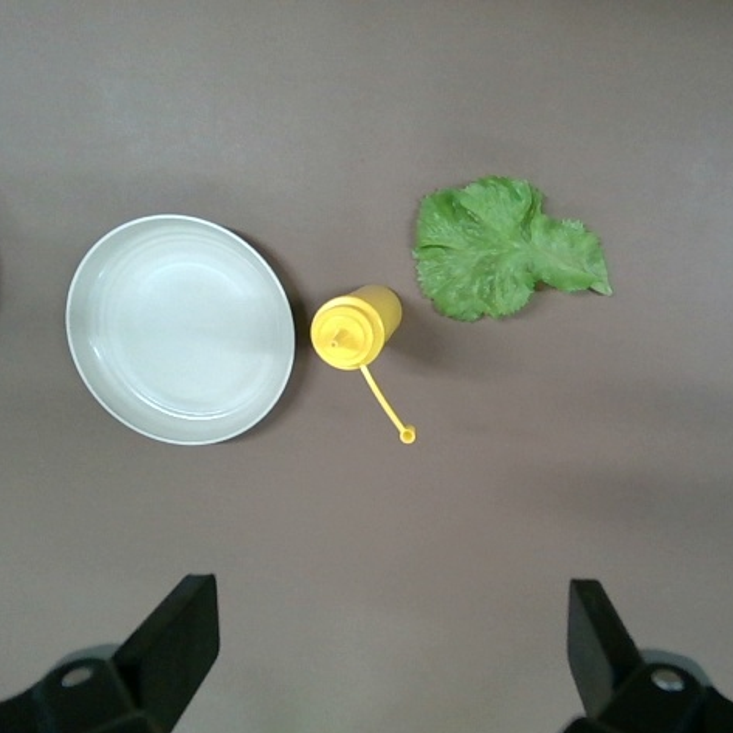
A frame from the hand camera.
To move the yellow squeeze bottle at pixel [352, 326] onto the spot where the green lettuce leaf at pixel [487, 247] is, which way and how far in camera left/right, up/down and forward/back? right by 9.4 centimeters; up by 7.5 centimeters; forward by 12.1 centimeters
The green lettuce leaf wider than 30 centimeters? no
